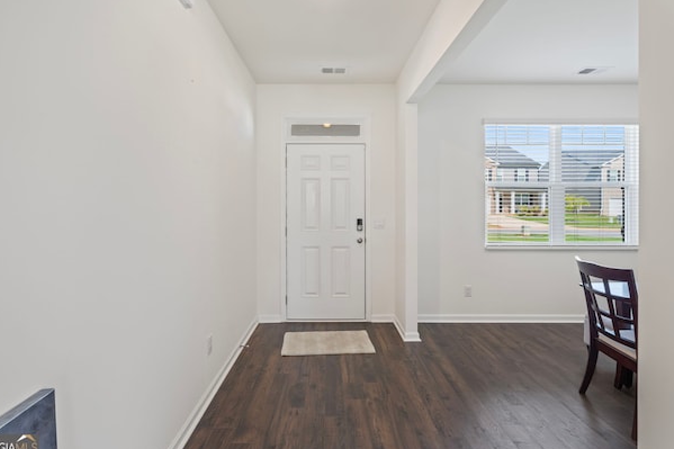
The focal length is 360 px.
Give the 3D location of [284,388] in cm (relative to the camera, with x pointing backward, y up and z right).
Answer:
(-258, -118, -38)

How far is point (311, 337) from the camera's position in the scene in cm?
367

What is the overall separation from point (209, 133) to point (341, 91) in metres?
2.12

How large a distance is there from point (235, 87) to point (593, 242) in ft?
14.0

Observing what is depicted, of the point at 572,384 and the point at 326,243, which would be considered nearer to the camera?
the point at 572,384

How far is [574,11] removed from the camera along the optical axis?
8.76ft

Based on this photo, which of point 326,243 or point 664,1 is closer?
point 664,1

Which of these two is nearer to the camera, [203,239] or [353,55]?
[203,239]

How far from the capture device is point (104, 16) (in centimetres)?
125

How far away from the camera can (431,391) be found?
257cm

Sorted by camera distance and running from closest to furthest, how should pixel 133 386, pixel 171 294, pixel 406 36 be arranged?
pixel 133 386
pixel 171 294
pixel 406 36

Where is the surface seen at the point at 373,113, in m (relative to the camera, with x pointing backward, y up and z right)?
(-4.13, 1.29, 0.41)

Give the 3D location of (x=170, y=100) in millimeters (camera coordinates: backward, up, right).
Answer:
(-1811, 640, -862)

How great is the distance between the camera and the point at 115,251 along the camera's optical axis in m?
1.35

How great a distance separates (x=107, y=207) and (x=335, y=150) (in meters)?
3.08

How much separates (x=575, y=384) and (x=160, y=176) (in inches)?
124

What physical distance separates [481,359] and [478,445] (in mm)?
1240

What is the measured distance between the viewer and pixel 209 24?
2.43m

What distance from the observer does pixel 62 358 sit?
42.3 inches

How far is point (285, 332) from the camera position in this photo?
381 cm

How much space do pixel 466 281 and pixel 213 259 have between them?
2.94 meters

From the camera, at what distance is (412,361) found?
10.1 ft

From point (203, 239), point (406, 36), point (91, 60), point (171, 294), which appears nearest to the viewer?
point (91, 60)
